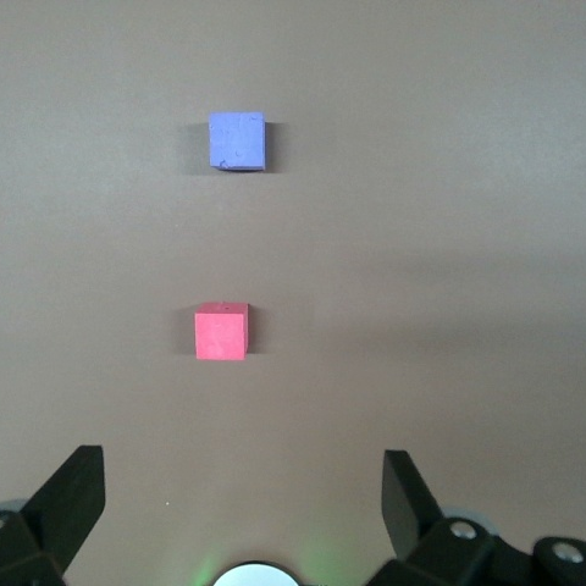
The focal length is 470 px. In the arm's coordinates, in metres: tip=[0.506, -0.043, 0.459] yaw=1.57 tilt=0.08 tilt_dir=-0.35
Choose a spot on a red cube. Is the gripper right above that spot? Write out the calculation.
Red cube: pixel (222, 332)
Where the gripper would land: (275, 288)
Gap right in the image ≈ -0.063 m
Gap up in the image ≈ -0.045 m
Image right, in the arm's axes = (cos(yaw), sin(yaw)) = (cos(1.57), sin(1.57)) = (0.001, 1.000)
Image up, in the arm's axes = (-sin(yaw), cos(yaw)) = (-1.000, 0.001)
Move = gap right * image right + gap up * image up = -0.063 * (0.001, 1.000) + (-0.045) * (-1.000, 0.001) = (0.045, -0.063) m
Target = tip + move = (0.506, -0.043) + (0.045, -0.063) = (0.551, -0.106) m
Length of the move = sqrt(0.045^2 + (-0.063)^2) = 0.077 m
Lined up (within 0.02 m)? 0.077 >= 0.02, so no
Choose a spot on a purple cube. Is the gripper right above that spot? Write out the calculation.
Purple cube: pixel (237, 139)
Where the gripper would land: (275, 288)
Gap right in the image ≈ -0.037 m
Gap up in the image ≈ 0.180 m
Image right, in the arm's axes = (cos(yaw), sin(yaw)) = (cos(1.57), sin(1.57)) = (0.001, 1.000)
Image up, in the arm's axes = (-sin(yaw), cos(yaw)) = (-1.000, 0.001)
Move = gap right * image right + gap up * image up = -0.037 * (0.001, 1.000) + 0.180 * (-1.000, 0.001) = (-0.180, -0.037) m
Target = tip + move = (0.506, -0.043) + (-0.180, -0.037) = (0.326, -0.080) m
Length of the move = sqrt((-0.180)^2 + (-0.037)^2) = 0.184 m
Lined up (within 0.02 m)? 0.184 >= 0.02, so no
